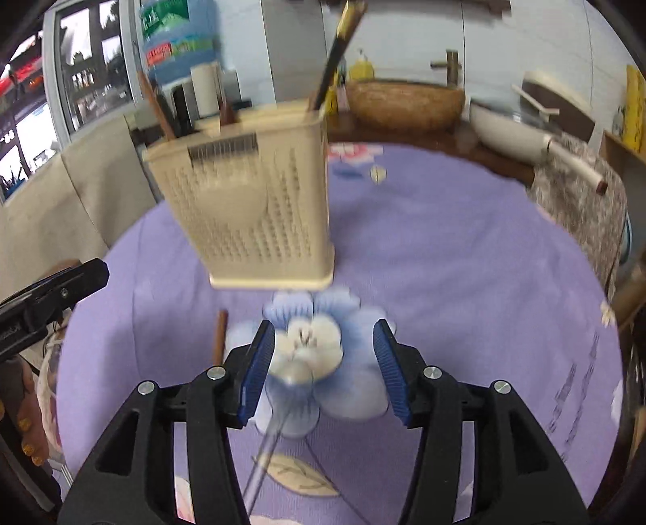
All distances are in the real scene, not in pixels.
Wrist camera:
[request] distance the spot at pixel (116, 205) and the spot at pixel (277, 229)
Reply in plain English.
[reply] The straight-line distance between the spot at pixel (116, 205) and the spot at pixel (277, 229) is 95.1 centimeters.
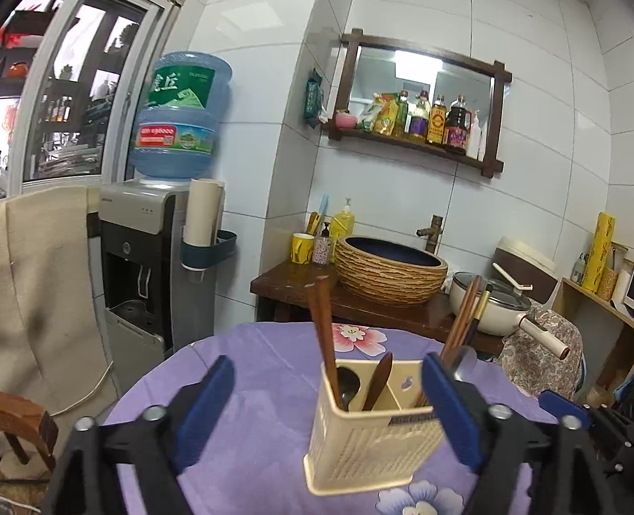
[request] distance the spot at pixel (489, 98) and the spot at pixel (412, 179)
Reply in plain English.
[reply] The straight-line distance between the spot at pixel (489, 98) and the spot at pixel (412, 179) is 55.8 centimeters.
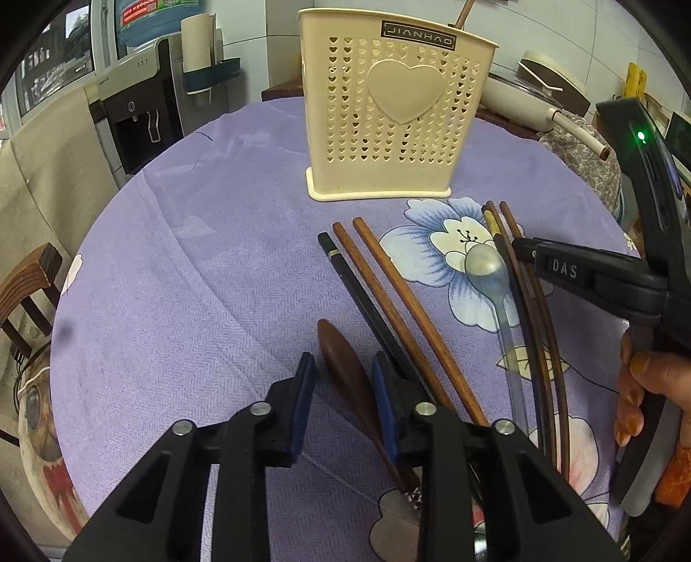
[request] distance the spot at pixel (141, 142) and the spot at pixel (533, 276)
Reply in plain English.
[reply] The straight-line distance between the spot at pixel (141, 142) and the spot at pixel (533, 276) is 98.2 centimeters.
